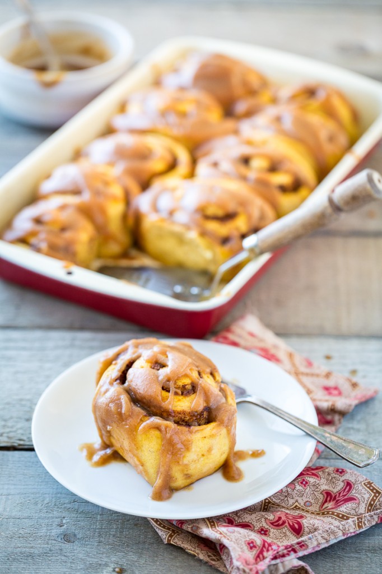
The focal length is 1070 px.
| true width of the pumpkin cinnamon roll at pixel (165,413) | 9.6 centimetres |
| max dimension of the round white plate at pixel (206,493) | 18.0 centimetres |
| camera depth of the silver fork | 69.6 centimetres |
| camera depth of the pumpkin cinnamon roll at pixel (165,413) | 66.5 centimetres |
